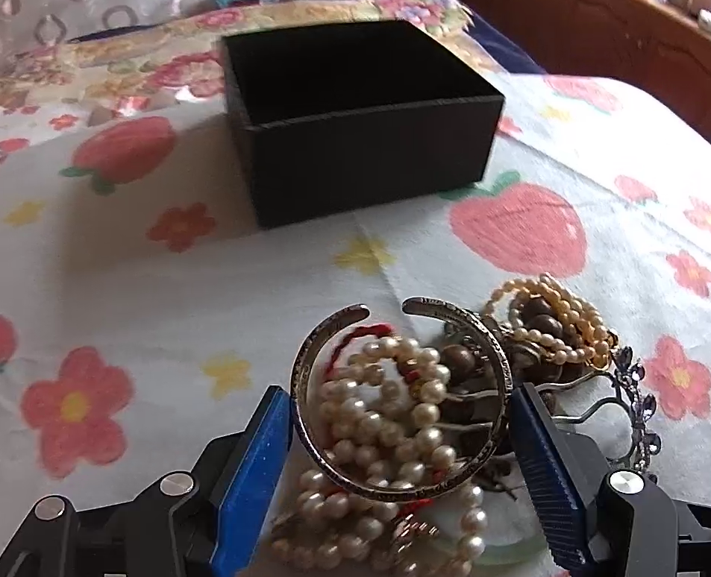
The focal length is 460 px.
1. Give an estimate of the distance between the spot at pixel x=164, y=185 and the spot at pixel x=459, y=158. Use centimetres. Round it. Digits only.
16
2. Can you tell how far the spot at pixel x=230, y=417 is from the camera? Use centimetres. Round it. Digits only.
16
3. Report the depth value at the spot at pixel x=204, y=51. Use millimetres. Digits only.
1014
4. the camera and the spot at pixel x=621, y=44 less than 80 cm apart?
No.
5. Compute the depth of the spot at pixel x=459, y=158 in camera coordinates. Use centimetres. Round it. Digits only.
22
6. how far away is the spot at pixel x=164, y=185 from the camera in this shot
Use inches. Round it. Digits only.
9
